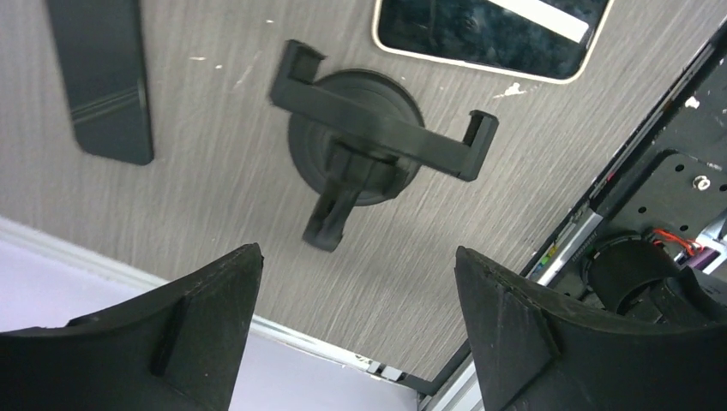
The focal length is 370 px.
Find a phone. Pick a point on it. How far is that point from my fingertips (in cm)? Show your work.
Where the fingertips would meet: at (355, 252), depth ≈ 14.9 cm
Phone: at (525, 38), depth ≈ 25.2 cm
Ahead = object depth − fingertip depth = 25.2 − 14.9 = 10.3 cm
Right of the fingertips ≈ 11.5 cm
Down from the fingertips ≈ -13.3 cm
Total distance = √(ahead² + right² + down²) = √(10.3² + 11.5² + (-13.3)²) = 20.4 cm
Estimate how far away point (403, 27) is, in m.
0.26
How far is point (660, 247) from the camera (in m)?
0.30
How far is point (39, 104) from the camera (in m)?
0.32
